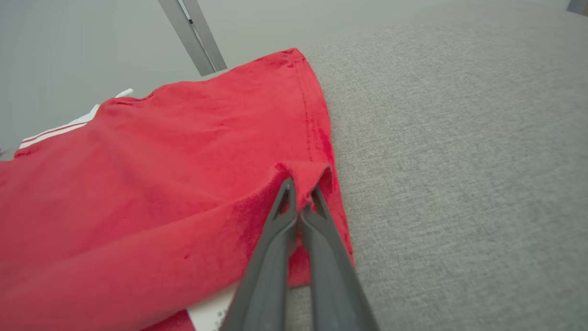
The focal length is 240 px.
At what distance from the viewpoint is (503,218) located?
11.1cm

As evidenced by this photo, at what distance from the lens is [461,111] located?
0.160 metres

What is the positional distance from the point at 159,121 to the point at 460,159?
0.239 meters

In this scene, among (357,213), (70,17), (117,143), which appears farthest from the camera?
(70,17)

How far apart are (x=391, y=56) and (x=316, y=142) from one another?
0.142 meters

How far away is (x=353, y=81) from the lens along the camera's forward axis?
8.40 inches

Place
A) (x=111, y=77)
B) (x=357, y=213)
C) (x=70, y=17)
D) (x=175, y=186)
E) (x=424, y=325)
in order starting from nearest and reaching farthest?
(x=424, y=325), (x=357, y=213), (x=175, y=186), (x=70, y=17), (x=111, y=77)

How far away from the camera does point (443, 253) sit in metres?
0.108

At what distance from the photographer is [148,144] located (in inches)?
7.86

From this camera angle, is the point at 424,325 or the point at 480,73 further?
the point at 480,73

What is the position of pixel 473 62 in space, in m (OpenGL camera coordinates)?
(0.152, 0.087, -0.195)

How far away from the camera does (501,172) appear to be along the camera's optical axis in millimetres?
126

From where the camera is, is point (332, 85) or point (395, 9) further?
point (395, 9)

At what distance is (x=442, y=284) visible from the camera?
0.332 feet

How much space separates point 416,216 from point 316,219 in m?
0.070

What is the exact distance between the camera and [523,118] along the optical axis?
145 mm

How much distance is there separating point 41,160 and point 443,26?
0.453 meters

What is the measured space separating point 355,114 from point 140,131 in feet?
0.639

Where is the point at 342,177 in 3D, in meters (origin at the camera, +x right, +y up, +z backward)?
(0.030, -0.007, -0.145)

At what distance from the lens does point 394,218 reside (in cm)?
12.3

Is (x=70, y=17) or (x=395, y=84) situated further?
(x=70, y=17)

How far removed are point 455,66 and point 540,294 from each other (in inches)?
6.91

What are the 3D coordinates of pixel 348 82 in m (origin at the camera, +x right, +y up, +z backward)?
(0.050, 0.076, -0.214)
